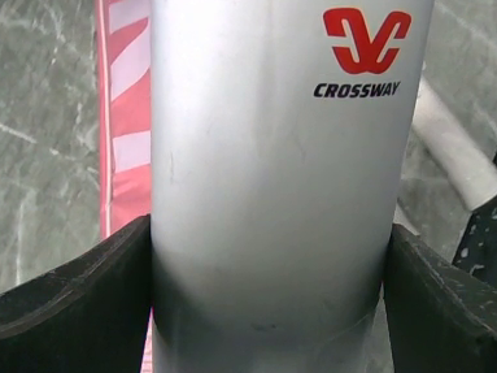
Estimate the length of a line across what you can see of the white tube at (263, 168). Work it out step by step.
Actual size ≈ 5.6 cm
Edges: (152, 168), (400, 168)
Size in pixels = 400 − 152 = 248 px
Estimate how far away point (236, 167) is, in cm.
10.0
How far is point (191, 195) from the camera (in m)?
0.106
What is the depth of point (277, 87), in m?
0.094
